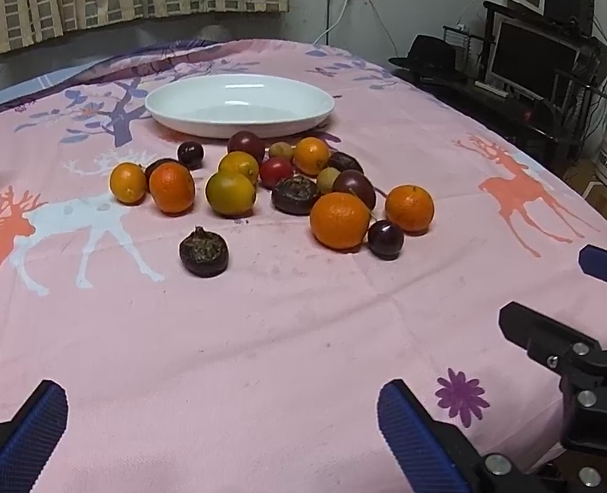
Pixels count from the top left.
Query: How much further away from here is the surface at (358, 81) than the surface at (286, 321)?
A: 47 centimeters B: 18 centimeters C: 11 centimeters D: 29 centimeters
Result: A
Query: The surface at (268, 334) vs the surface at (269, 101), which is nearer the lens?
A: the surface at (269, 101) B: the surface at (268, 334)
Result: B
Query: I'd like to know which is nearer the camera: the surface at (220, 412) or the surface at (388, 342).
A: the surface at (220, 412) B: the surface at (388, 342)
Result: A
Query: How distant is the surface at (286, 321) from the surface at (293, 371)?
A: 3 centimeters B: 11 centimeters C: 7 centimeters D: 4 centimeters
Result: D
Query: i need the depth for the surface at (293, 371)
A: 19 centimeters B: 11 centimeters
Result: A
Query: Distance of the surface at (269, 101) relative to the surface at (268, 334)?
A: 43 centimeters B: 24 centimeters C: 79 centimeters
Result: A
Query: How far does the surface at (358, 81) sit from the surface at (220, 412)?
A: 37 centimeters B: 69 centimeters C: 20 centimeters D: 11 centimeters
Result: B
